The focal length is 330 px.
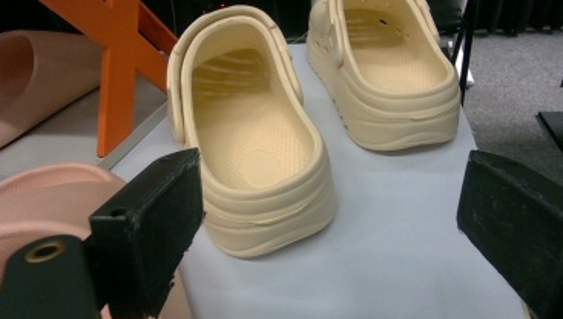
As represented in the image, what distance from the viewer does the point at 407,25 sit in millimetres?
320

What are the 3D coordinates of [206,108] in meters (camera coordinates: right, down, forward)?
(-0.065, -0.045, 0.292)

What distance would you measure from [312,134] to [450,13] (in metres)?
1.08

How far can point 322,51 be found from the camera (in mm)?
347

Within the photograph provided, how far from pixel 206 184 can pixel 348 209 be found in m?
0.10

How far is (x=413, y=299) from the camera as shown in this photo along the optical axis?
0.548 ft

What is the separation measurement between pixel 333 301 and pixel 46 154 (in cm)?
30.4

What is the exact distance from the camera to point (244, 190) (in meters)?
0.17

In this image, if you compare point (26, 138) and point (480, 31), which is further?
point (480, 31)

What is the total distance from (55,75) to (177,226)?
1.251 feet

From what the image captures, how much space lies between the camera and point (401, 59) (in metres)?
0.32

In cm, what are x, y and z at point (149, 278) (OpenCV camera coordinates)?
(-2.7, 2.4, 6.9)

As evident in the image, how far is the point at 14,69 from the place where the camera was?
39.9 centimetres

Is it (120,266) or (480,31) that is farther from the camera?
(480,31)

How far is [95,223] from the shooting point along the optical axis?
0.06m

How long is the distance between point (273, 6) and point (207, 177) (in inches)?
66.68

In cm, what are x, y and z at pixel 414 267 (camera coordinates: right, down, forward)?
(7.3, 5.9, 18.0)

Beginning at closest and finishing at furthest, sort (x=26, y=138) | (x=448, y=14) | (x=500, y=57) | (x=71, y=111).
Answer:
(x=26, y=138) → (x=71, y=111) → (x=448, y=14) → (x=500, y=57)

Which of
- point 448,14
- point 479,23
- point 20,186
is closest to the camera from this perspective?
point 20,186

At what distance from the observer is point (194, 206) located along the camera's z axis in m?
0.09

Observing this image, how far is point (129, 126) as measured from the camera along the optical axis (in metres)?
0.31

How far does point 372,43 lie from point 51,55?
0.35m
